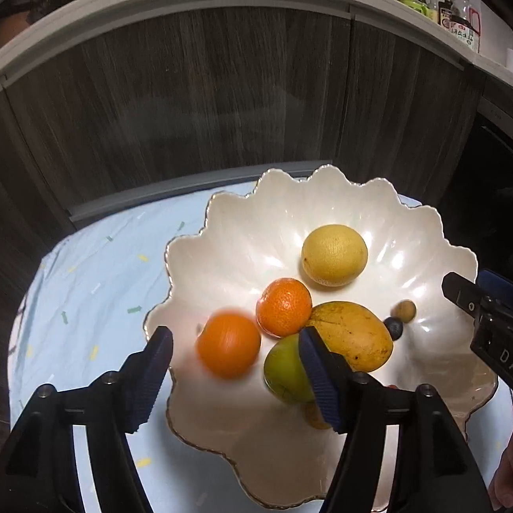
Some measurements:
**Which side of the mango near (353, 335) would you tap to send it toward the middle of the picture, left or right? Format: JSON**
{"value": "right"}

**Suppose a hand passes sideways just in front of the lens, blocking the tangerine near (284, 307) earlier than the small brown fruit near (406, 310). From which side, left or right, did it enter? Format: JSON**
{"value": "left"}

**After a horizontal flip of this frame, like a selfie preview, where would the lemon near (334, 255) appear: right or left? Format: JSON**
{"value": "left"}

